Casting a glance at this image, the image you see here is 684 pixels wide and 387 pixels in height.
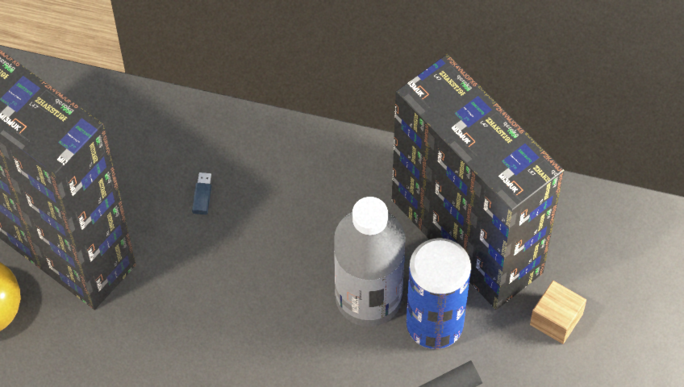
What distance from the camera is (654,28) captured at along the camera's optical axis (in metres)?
2.18

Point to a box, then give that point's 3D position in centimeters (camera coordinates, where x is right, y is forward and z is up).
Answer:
[473,178], at (11.2, 169.7, 1.3)

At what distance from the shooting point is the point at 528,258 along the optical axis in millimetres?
1805

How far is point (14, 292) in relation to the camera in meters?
1.81

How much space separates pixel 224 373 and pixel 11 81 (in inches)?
13.98

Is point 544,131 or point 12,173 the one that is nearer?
point 12,173

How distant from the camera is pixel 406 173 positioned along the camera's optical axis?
1.83m

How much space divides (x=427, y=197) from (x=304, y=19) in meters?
0.58

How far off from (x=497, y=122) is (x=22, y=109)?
401 mm

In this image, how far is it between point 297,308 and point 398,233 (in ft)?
0.54

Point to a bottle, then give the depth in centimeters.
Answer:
(369, 264), 173.7 centimeters

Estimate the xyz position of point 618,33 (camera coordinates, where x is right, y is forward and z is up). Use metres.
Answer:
(0.305, 2.204, 0.177)

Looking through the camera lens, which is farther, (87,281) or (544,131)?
(544,131)

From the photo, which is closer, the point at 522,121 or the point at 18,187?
the point at 18,187

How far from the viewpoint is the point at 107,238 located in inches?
70.19

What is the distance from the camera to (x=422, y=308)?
5.783ft

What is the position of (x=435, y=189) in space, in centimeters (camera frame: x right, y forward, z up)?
(8.4, 178.9, 0.4)

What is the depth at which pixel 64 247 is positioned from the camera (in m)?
1.76

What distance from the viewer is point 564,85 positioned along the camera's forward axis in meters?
2.33
